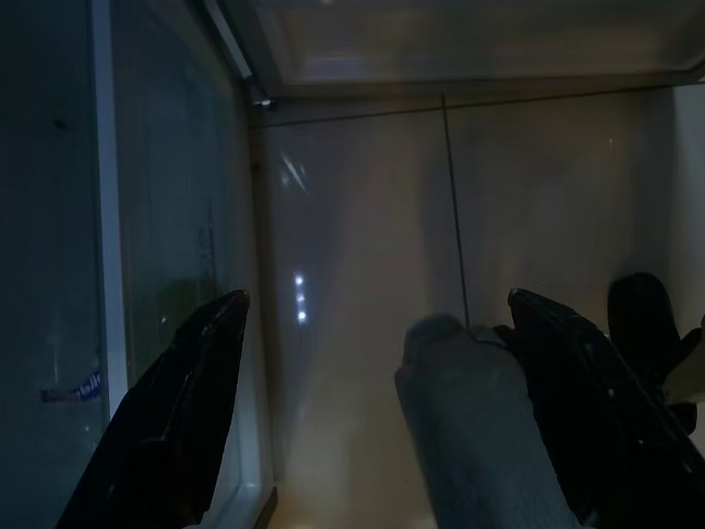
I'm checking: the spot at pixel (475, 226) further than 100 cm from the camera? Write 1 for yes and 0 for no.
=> 0
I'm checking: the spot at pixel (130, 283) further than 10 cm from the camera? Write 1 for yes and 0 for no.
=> 1
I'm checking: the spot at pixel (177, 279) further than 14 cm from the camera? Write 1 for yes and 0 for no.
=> 1
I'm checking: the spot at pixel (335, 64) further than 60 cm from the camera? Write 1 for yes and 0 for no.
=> 0
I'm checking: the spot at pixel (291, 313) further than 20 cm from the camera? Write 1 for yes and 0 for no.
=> 1
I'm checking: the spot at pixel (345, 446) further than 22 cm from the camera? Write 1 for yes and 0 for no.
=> 1
